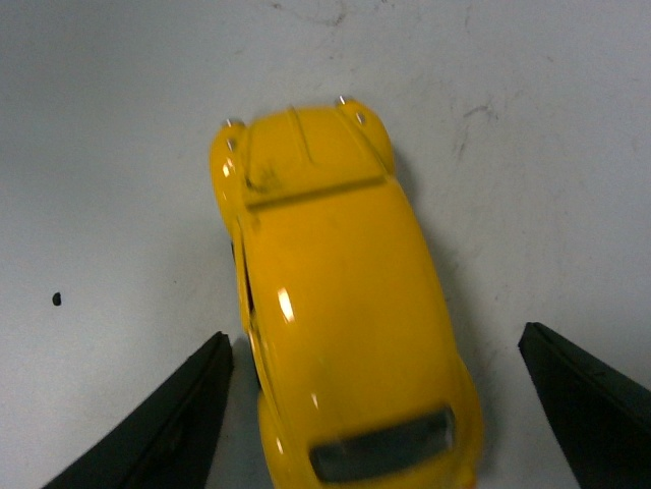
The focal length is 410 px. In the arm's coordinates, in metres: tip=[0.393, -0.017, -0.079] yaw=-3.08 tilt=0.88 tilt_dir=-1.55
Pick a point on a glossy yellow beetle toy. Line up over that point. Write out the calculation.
Glossy yellow beetle toy: pixel (341, 306)
Going straight down, the gripper lands at: (357, 340)
Gap right in the picture ≈ -0.006 m
Gap up in the picture ≈ 0.003 m
Picture right, in the arm's axes = (cos(yaw), sin(yaw)) = (cos(-3.08), sin(-3.08)) = (-0.998, -0.062)
Picture up, in the arm's axes = (-sin(yaw), cos(yaw)) = (0.062, -0.998)
Move = gap right * picture right + gap up * picture up = -0.006 * (-0.998, -0.062) + 0.003 * (0.062, -0.998) = (0.006, -0.003) m
New position = tip + move = (0.393, -0.017) + (0.006, -0.003) = (0.399, -0.020) m
Distance to move = sqrt(0.006^2 + (-0.003)^2) = 0.007 m
Lined up already (within 0.02 m)? 0.007 < 0.02, so yes
